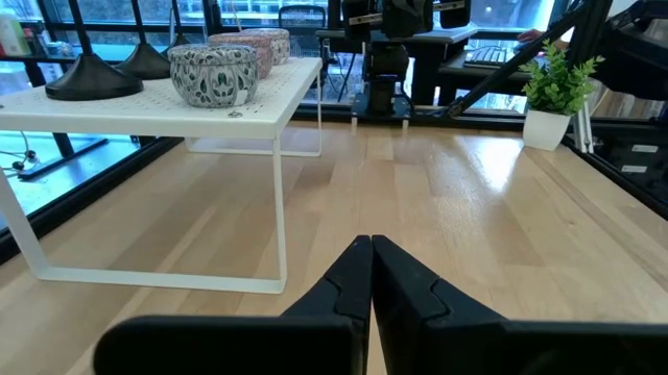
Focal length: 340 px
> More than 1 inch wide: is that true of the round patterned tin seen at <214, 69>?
yes
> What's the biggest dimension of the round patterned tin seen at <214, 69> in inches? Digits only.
2.3
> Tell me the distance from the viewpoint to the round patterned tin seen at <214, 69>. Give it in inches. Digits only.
8.9
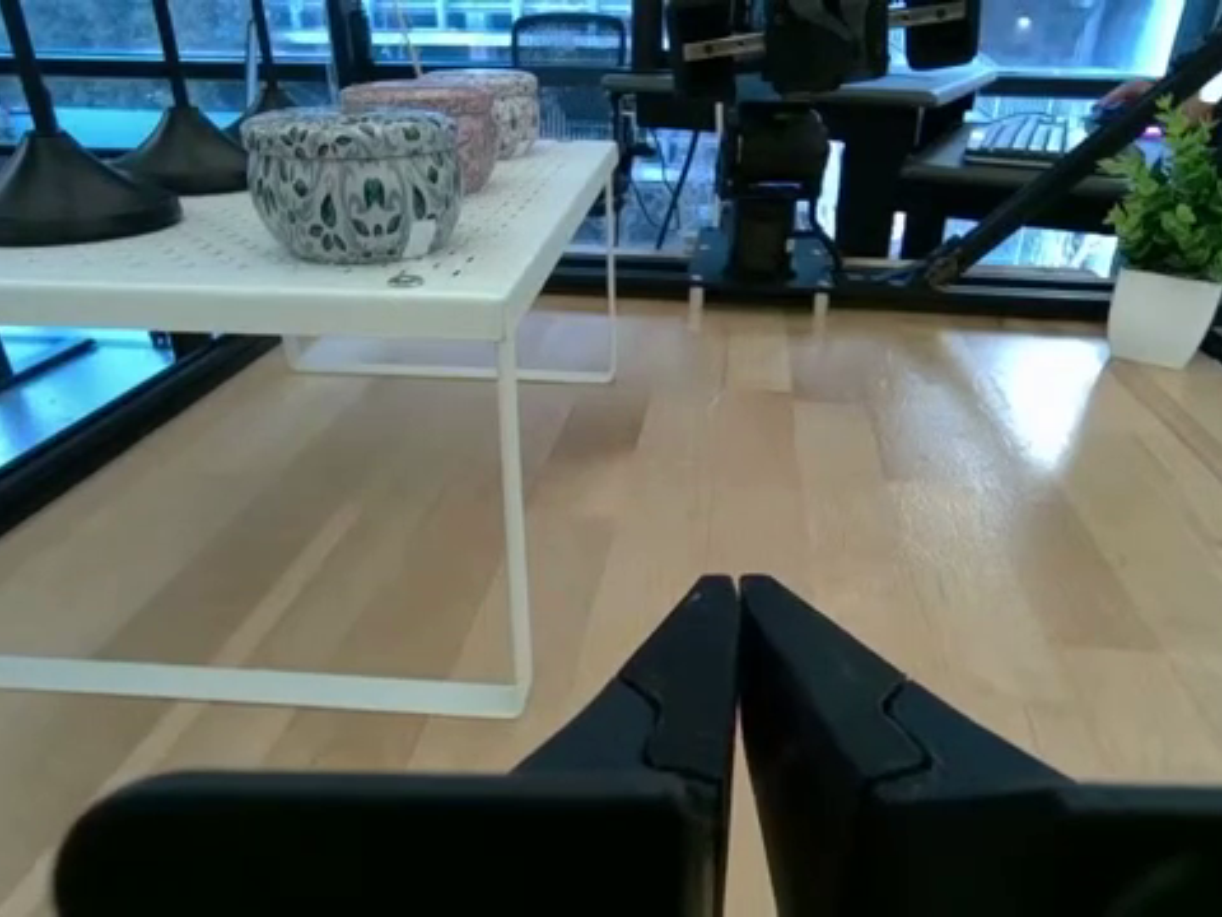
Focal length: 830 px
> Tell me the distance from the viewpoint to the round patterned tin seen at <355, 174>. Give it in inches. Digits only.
8.9
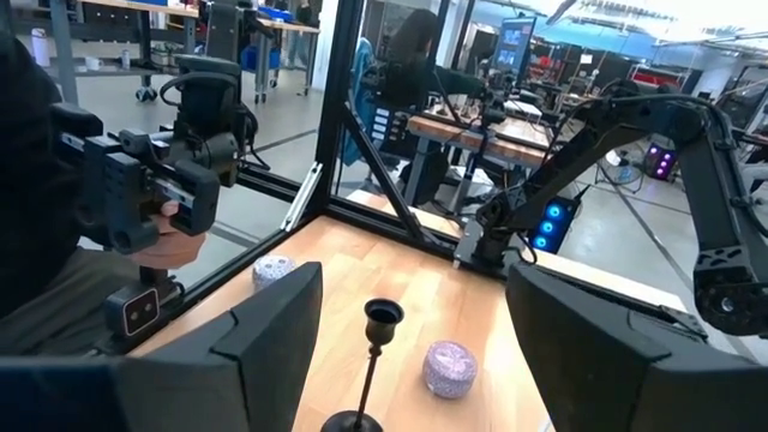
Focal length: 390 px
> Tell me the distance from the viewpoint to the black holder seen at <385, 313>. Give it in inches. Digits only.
12.5
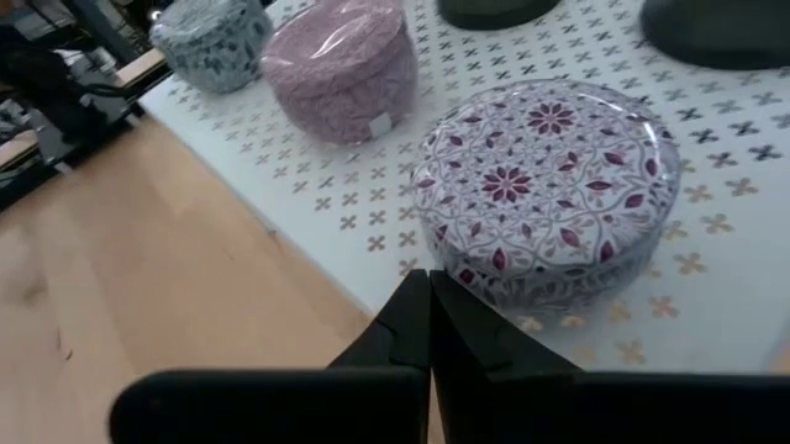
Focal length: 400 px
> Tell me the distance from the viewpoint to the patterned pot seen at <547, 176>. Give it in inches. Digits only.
3.7
